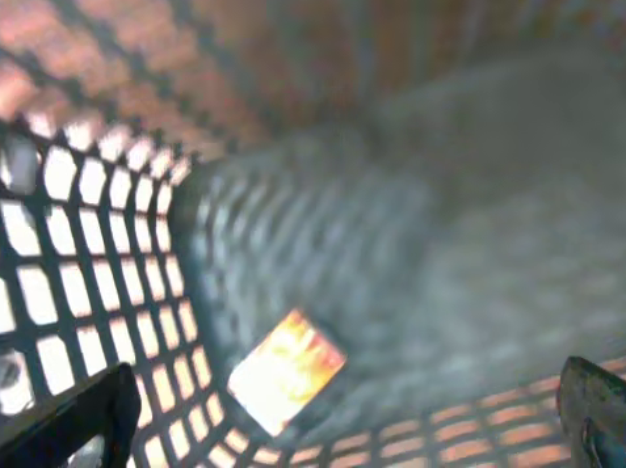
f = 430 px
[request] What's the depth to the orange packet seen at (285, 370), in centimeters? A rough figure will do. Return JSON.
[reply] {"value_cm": 30}
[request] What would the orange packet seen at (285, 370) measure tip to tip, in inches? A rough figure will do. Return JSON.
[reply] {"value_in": 3}
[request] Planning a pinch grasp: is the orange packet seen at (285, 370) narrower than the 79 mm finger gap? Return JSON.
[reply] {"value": true}
